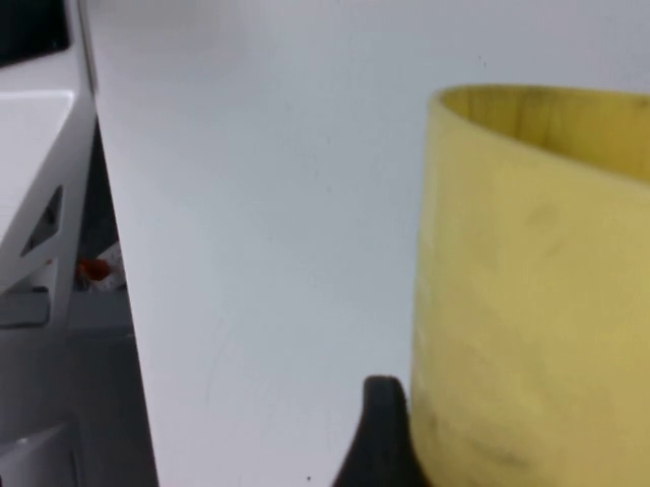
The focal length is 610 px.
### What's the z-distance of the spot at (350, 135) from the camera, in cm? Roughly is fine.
36

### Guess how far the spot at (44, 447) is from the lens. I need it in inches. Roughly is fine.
19

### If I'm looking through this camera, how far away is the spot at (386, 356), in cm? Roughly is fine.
33

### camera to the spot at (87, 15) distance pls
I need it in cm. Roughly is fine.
40

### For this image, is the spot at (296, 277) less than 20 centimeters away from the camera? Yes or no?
no

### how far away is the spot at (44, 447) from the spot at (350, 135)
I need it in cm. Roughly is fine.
35

